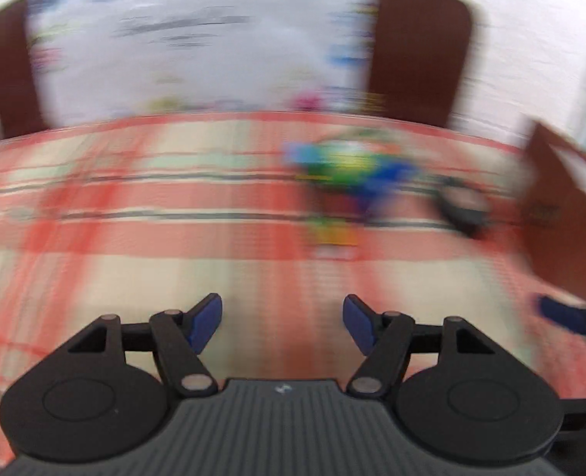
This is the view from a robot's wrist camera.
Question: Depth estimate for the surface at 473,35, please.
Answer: 11.6 in

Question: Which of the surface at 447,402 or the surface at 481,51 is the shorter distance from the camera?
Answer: the surface at 447,402

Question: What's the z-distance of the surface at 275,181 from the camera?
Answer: 9.4 in

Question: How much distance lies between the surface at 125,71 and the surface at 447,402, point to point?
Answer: 17.0 in

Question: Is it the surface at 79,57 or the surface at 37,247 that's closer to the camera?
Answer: the surface at 37,247

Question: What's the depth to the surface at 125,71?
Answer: 11.3 in

